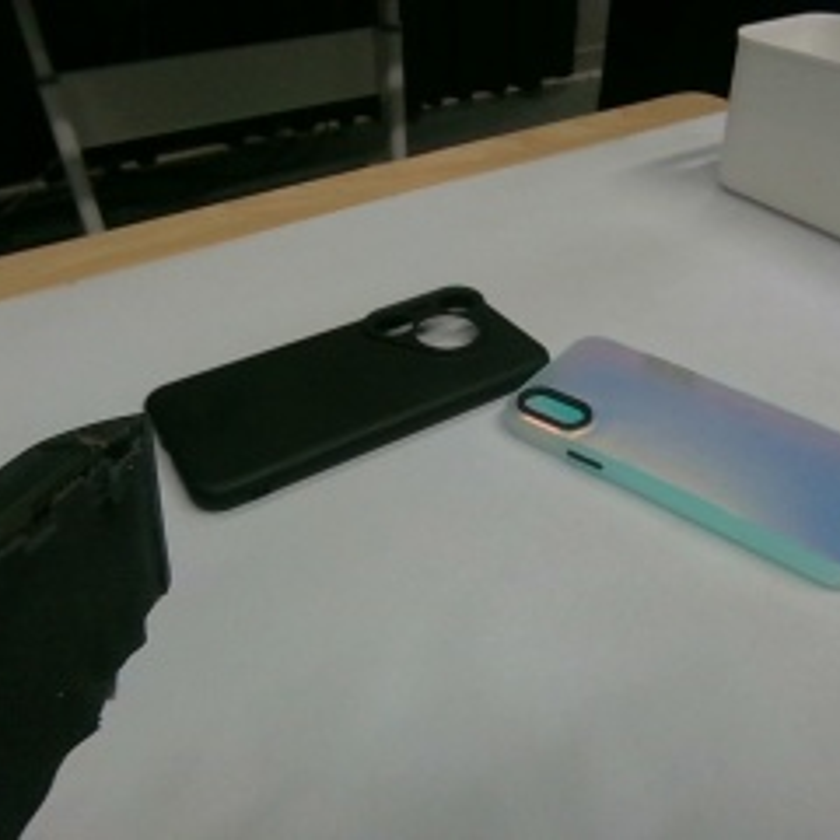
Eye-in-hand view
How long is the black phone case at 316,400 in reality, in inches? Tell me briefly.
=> 6.3 inches.
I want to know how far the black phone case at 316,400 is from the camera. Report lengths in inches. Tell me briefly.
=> The camera is 12.3 inches from the black phone case at 316,400.
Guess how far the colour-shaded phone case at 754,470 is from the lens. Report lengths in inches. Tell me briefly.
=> Depth: 11.3 inches.
